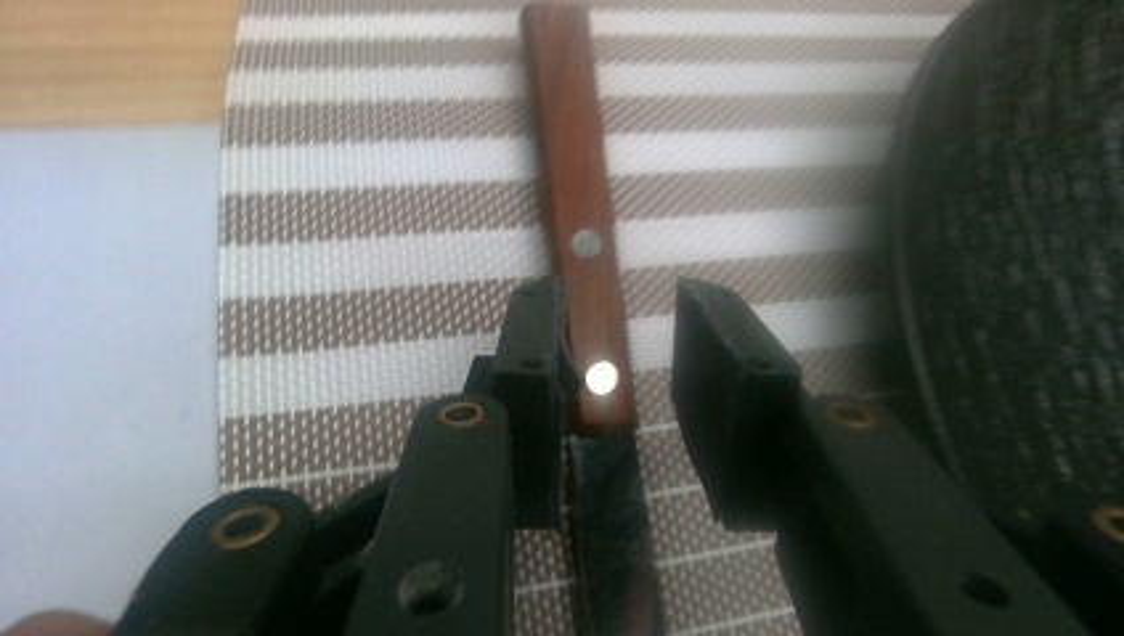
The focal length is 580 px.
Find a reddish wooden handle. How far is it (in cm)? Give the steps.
Pixel: (560, 155)
Endpoints: (547, 222), (610, 213)
Span in pixels = √((610 - 547)² + (222 - 213)²) = 64 px
Actual span ≈ 1.2 cm
Depth = focal length × actual span / span in pixels = 580 × 1.2 / 64 = 10.9 cm
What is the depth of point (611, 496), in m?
0.10
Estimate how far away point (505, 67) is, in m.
0.14
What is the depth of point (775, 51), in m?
0.15
